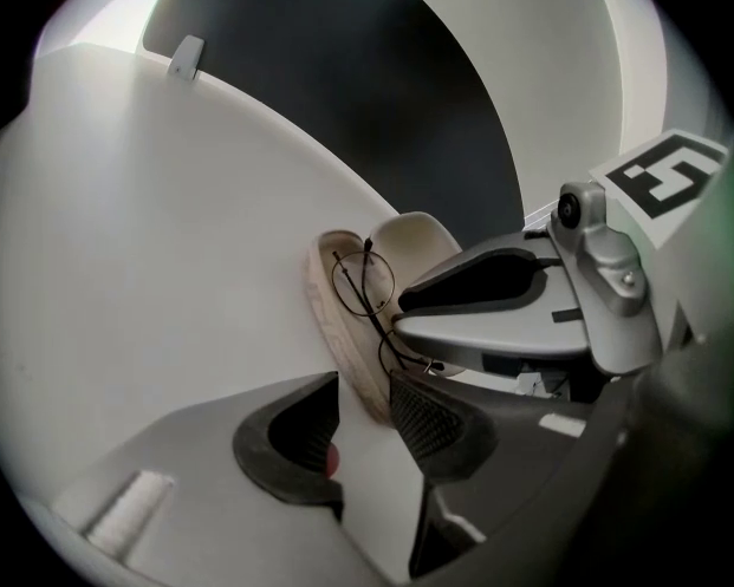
- distance from camera to the surface at (294, 386): 8.6 cm
- the surface at (277, 372) camera distance: 8.5 cm
- depth of the surface at (325, 432): 9.1 cm
- line length the surface at (325, 432) to the surface at (244, 165): 21.2 cm
- distance from camera to the surface at (387, 209): 31.2 cm
- sensor-to-surface at (298, 258) distance: 12.8 cm
- the surface at (244, 165) depth estimate: 11.5 cm
